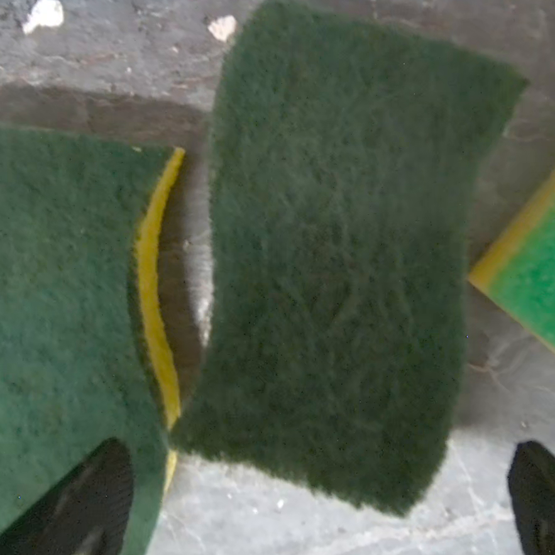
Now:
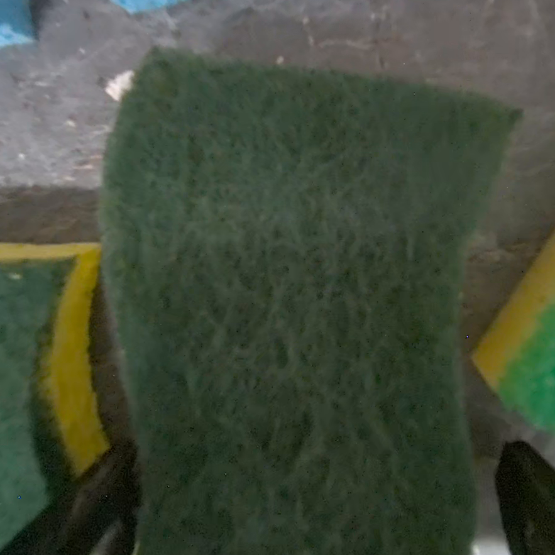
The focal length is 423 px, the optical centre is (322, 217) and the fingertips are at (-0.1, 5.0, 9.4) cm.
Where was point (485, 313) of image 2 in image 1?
[480, 244]
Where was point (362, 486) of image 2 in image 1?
[382, 344]
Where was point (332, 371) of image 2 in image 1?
[372, 251]
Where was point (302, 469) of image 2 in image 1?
[338, 326]
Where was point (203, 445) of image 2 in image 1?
[264, 300]
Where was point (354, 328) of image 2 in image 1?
[392, 219]
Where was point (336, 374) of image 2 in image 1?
[375, 254]
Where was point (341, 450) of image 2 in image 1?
[370, 313]
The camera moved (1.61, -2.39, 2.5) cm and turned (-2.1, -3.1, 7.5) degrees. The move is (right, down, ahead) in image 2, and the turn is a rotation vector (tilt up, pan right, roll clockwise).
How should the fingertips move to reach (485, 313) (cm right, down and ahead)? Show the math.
Match in image 1: (480, 244)
Lens distortion: small
Corrected for the turn = (480, 244) rotated by (2.1, 3.1, -7.5) degrees = (508, 206)
Parallax in y = 206 - 313 = -107 px
Pixels from centre = 206 - 217 = -11 px
Depth = (focal length · move down - pixels from centre · move ahead) / parallax = (423 · (-2.39) - (-11) · 2.5) / (-107) = (-1010.97 - (-27.5)) / (-107) = -983.47 / (-107) = 9.2 cm
Right of the camera ≈ 3.5 cm
Down from the camera ≈ 1.9 cm
Offset = (right, down, depth) - fingertips = (3.5, 1.9, 9.2) - (-0.1, 5.0, 9.4) = (3.6, -3.1, -0.2) cm
Between the fingers? no
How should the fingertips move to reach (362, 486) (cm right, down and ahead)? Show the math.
Match in image 1: (382, 344)
Lens distortion: small
Corrected for the turn = (382, 344) rotated by (2.1, 3.1, -7.5) degrees = (420, 318)
Parallax in y = 318 - 486 = -168 px
Pixels from centre = 318 - 217 = 101 px
Depth = (focal length · move down - pixels from centre · move ahead) / parallax = (423 · (-2.39) - 101 · 2.5) / (-168) = (-1010.97 - 252.5) / (-168) = -1263.47 / (-168) = 7.5 cm
Right of the camera ≈ 0.7 cm
Down from the camera ≈ 4.5 cm
Offset = (right, down, depth) - fingertips = (0.7, 4.5, 7.5) - (-0.1, 5.0, 9.4) = (0.8, -0.5, -1.9) cm
Between the fingers? maybe
